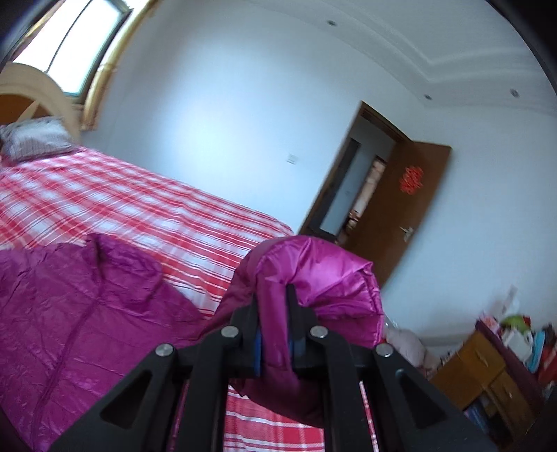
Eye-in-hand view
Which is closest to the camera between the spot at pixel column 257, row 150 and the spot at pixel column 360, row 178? The spot at pixel column 257, row 150.
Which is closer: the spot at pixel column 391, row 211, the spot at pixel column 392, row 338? The spot at pixel column 392, row 338.
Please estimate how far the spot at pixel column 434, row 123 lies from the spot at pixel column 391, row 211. Roughly 1.46 m.
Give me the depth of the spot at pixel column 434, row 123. Roughly 1.90 m.
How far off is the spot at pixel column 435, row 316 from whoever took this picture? Roughly 1.33 m.
